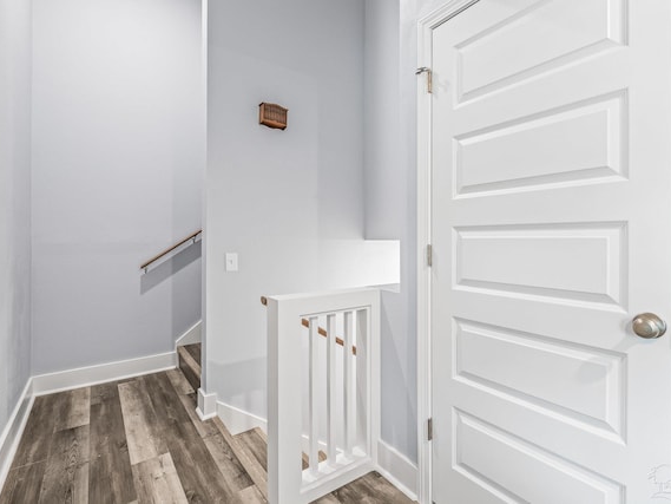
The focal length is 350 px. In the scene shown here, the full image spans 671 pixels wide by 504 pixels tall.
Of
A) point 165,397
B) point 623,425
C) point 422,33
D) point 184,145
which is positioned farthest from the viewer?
point 184,145

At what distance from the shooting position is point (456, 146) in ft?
4.80

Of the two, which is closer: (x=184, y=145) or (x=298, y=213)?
(x=298, y=213)

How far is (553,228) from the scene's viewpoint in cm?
116

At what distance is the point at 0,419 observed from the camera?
1775 mm

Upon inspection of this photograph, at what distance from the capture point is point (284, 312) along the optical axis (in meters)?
1.52

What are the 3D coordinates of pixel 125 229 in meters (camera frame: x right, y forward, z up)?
(-1.81, 3.03, 0.19)

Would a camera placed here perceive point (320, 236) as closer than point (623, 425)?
No

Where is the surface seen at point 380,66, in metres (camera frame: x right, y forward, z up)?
(0.36, 2.81, 1.48)

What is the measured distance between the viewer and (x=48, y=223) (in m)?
2.73

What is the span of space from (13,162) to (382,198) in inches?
95.7

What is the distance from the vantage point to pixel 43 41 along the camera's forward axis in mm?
2703

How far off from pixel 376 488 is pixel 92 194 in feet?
9.79

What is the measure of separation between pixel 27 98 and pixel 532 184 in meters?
3.29

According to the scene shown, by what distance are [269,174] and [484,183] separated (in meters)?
1.59

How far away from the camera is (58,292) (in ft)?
9.09

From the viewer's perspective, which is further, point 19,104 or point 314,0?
point 314,0

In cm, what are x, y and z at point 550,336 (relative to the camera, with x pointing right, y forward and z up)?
(71, 116, -28)

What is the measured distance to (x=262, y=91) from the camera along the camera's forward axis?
2473 millimetres

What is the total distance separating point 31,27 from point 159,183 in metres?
1.38

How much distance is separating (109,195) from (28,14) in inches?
52.7

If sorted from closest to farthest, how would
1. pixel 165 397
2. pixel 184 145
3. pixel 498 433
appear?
1. pixel 498 433
2. pixel 165 397
3. pixel 184 145

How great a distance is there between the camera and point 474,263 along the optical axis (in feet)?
4.60
